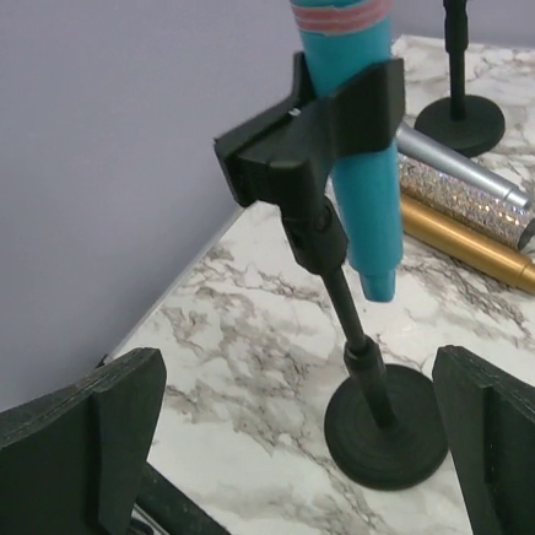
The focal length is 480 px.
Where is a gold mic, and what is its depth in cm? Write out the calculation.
Pixel: (474, 247)
Edges: (462, 262), (477, 232)
Size in the image = √((477 - 462)² + (262 - 232)²) = 34 px
True size ≈ 3.2 cm
Depth = focal length × true size / size in the image = 480 × 3.2 / 34 = 45.2 cm
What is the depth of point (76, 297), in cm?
52.3
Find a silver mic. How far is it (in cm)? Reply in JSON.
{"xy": [466, 184], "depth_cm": 50.2}
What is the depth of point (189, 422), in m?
0.47
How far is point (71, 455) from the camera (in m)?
0.09
